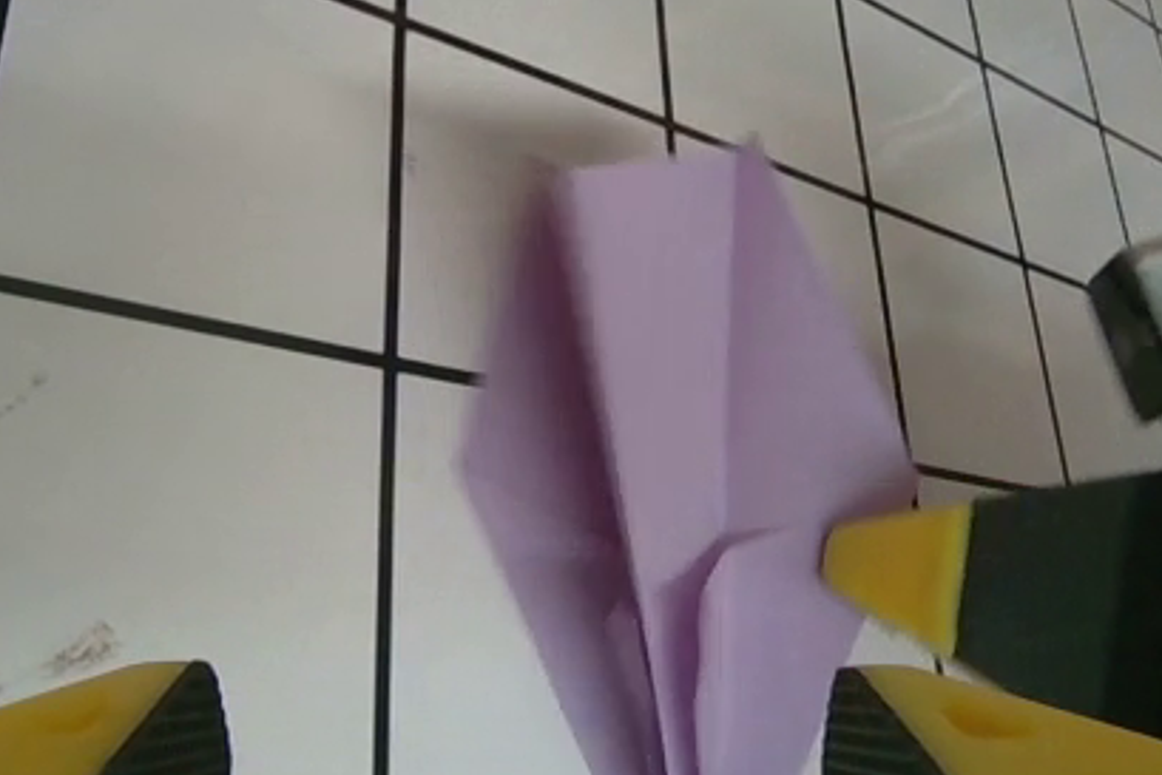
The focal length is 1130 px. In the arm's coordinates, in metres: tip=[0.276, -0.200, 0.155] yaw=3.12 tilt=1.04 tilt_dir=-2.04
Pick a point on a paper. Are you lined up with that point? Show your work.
Paper: at (680, 415)
Going straight down, the gripper lands at: (36, 766)
Error right in the picture ≈ 0.144 m
Error up in the picture ≈ 0.090 m
Picture right, in the arm's axes = (cos(yaw), sin(yaw)) = (cos(3.12), sin(3.12)) = (-1.000, 0.022)
Picture up, in the arm's axes = (-sin(yaw), cos(yaw)) = (-0.022, -1.000)
Move = error right · picture right + error up · picture up = 0.144 · (-1.000, 0.022) + 0.090 · (-0.022, -1.000) = (-0.146, -0.087) m
New position = tip + move = (0.276, -0.200) + (-0.146, -0.087) = (0.130, -0.287) m
Length of the move = √((-0.146)² + (-0.087)²) = 0.170 m
Lined up (within 0.02 m)? 0.170 ≥ 0.02, so no
